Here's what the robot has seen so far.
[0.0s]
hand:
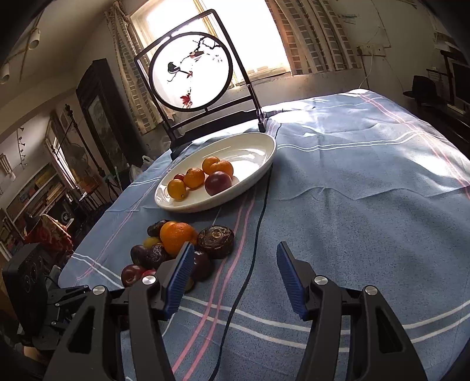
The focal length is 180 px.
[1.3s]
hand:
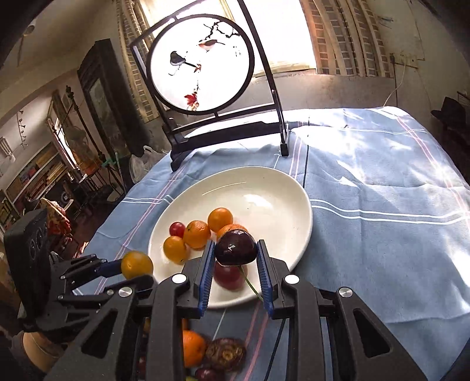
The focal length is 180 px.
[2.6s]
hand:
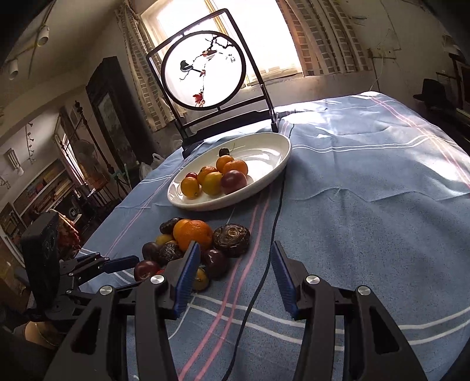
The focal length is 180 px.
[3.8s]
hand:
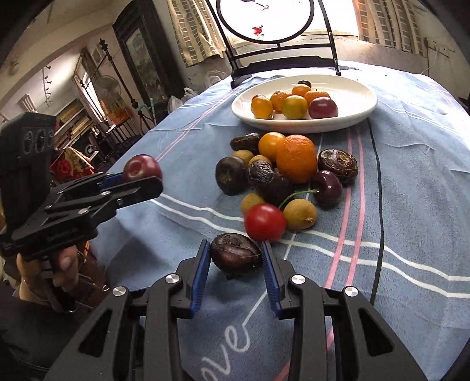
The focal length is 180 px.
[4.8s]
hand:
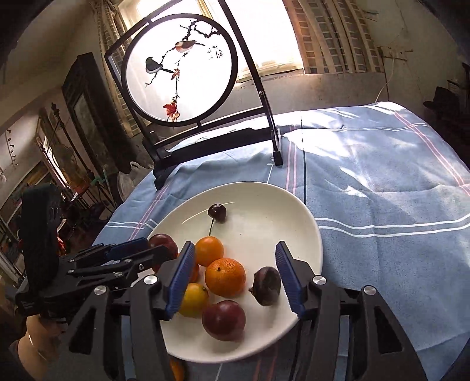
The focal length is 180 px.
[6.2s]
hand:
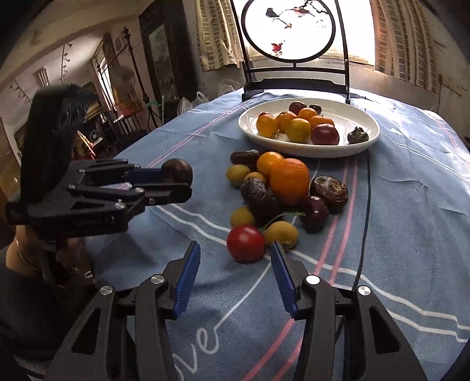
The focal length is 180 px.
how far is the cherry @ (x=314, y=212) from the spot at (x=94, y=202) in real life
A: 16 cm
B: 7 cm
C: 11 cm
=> A
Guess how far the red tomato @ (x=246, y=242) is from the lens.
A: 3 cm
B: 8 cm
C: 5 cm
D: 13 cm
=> D
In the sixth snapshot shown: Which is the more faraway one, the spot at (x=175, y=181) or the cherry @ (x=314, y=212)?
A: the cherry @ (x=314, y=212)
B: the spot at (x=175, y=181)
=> B
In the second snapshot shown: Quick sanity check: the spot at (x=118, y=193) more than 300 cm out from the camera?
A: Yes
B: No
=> B
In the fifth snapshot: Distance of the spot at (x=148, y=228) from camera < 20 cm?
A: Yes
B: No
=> B
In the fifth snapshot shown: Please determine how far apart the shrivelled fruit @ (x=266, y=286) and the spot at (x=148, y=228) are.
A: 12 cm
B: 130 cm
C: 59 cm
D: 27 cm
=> D
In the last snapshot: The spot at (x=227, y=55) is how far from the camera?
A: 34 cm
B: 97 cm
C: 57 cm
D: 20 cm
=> B
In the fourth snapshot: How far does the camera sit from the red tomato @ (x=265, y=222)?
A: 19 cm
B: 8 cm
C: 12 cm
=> C
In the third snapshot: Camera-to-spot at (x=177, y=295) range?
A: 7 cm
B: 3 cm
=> A
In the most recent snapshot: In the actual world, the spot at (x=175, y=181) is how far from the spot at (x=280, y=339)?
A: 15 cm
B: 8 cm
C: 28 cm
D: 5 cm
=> A
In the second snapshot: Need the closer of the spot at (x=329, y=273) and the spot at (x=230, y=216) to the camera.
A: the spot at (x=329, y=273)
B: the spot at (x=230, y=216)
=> A
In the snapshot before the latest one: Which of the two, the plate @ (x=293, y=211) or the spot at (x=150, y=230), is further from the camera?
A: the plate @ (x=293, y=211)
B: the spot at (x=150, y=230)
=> B
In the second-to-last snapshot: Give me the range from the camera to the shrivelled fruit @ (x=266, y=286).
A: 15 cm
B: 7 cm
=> A
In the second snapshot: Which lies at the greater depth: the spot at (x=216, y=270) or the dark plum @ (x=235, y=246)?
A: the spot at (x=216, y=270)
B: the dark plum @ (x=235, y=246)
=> A
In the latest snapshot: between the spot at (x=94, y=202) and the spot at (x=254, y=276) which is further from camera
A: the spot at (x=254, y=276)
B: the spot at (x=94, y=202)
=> A
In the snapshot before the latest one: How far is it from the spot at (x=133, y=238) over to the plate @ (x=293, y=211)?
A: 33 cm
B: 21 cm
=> A
